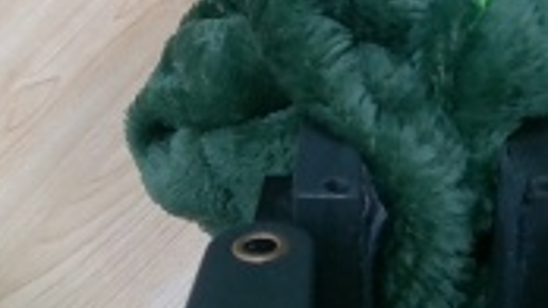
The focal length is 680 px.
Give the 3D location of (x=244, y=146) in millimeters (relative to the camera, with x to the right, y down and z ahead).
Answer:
(-4, -1, 109)

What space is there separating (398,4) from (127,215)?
225 millimetres

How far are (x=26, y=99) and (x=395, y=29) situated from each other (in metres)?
0.266

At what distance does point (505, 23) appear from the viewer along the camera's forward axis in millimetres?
83

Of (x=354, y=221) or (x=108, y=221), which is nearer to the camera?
(x=354, y=221)

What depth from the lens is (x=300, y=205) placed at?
7.8 centimetres

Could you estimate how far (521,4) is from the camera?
82 millimetres

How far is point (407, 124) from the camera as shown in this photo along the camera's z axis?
8.5 cm

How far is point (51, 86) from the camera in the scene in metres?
0.316

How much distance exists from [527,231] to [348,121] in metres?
0.026

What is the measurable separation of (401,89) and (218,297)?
0.116 ft

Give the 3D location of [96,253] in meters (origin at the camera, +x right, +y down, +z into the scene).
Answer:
(-0.070, 0.039, 0.287)

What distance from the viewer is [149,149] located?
13.6cm

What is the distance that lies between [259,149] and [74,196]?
208 mm

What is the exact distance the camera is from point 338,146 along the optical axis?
3.42 inches

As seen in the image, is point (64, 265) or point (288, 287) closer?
point (288, 287)

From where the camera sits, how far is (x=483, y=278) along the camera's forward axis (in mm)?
87

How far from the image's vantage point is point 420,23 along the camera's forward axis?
8.1cm

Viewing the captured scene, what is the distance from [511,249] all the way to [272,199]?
30mm

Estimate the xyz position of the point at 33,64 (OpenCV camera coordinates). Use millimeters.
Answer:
(-109, -42, 322)
